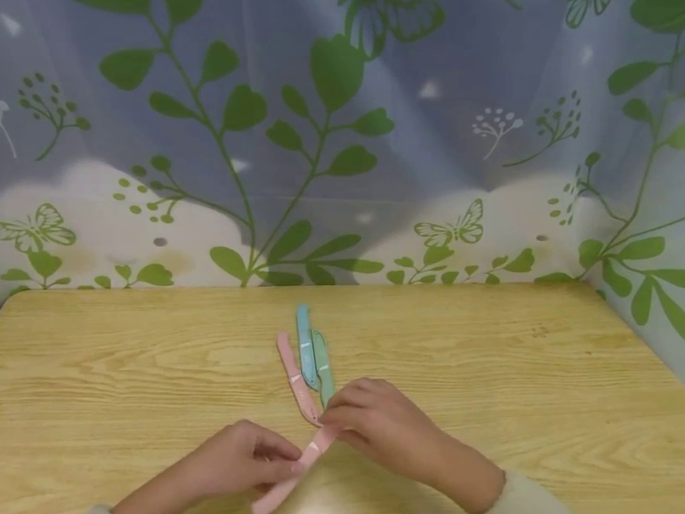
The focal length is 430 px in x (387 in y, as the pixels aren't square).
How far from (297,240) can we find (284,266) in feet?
0.211

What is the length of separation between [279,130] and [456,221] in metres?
0.296

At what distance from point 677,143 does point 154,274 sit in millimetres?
746

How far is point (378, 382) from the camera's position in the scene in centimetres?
44.3

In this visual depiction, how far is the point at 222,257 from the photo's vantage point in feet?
2.143

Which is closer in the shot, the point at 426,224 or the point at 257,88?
the point at 257,88

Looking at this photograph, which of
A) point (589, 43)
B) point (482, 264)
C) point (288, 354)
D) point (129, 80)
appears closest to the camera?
point (129, 80)

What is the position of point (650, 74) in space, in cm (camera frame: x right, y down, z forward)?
(38.1, -25.2, 55.8)

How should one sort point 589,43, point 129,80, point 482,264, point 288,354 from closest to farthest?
point 129,80, point 589,43, point 288,354, point 482,264

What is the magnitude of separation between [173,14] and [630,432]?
75.1 cm

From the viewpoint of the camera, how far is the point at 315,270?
0.702 m

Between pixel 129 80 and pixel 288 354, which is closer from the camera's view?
pixel 129 80

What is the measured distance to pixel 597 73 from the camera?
0.537 meters

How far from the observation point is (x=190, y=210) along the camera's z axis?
57.7 centimetres

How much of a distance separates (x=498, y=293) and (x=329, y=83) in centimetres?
51.1

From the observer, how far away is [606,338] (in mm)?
696

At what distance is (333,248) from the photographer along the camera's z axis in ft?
2.210

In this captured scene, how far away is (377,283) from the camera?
0.748 m

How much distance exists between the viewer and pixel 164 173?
0.529 metres

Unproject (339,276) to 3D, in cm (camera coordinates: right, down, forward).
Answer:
(-0.5, 3.8, 72.7)

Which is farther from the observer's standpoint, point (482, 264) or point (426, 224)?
point (482, 264)

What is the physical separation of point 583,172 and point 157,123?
57.3 centimetres

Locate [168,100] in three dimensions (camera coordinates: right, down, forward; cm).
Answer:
(-19.0, -19.0, 46.7)
